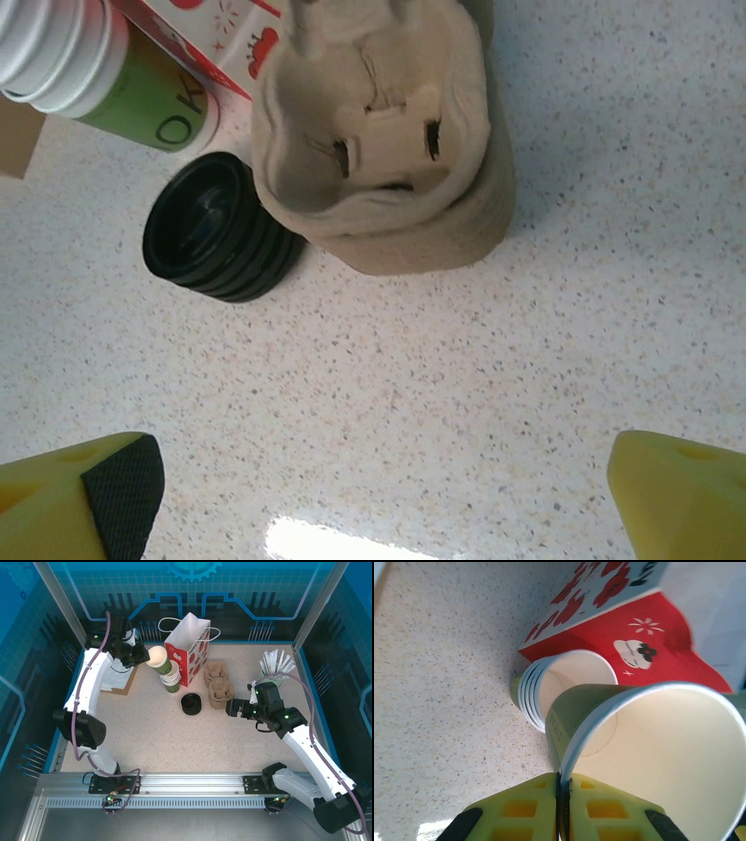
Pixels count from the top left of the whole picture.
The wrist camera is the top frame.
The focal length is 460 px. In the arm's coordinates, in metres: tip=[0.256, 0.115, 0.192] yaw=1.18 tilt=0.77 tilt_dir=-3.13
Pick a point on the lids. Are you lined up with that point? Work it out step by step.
Lids: at (216, 245)
Spot straight below the gripper: (496, 414)
Offset right in the image ~ -0.141 m
Offset up in the image ~ 0.096 m
Image right, in the arm's axes = (cos(yaw), sin(yaw)) = (cos(1.18), sin(1.18)) = (0.381, 0.925)
Image up, in the arm's axes = (-sin(yaw), cos(yaw)) = (-0.925, 0.381)
Move = offset right * image right + offset up * image up = -0.141 * (0.381, 0.925) + 0.096 * (-0.925, 0.381) = (-0.143, -0.094) m
Goal = tip + move = (0.256, 0.115) + (-0.143, -0.094) = (0.113, 0.021) m
Length of the move = sqrt((-0.143)**2 + (-0.094)**2) = 0.171 m
Lined up (within 0.02 m)? 0.171 >= 0.02, so no
